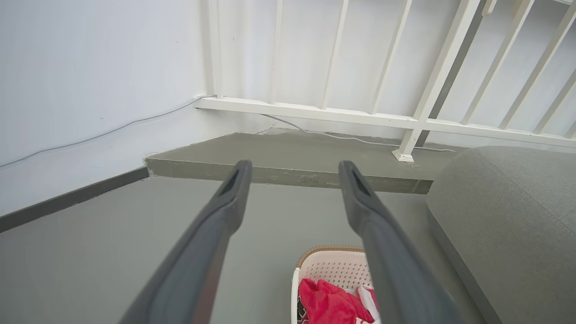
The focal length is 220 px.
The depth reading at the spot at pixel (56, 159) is 0.570 meters.
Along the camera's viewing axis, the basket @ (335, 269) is 0.469 meters out.
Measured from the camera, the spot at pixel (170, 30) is 0.623 meters away.
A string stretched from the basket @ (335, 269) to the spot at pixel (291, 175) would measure 0.387 meters.
